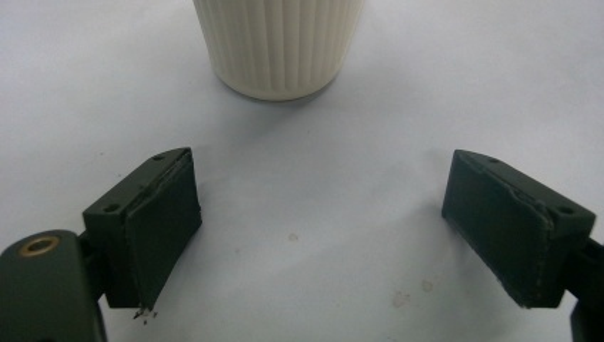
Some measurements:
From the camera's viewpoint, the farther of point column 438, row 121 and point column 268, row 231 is point column 438, row 121.
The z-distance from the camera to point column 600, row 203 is 0.106 m.
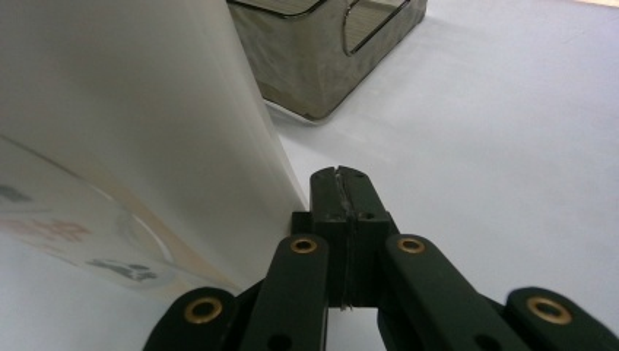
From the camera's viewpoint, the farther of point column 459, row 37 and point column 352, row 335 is point column 459, row 37.
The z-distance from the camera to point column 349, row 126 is 0.213 m.
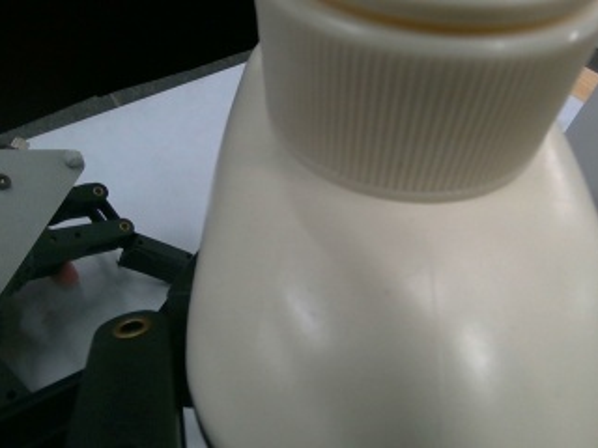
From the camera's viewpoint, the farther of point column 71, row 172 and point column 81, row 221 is point column 81, row 221.
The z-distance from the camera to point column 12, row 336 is 0.233 m.
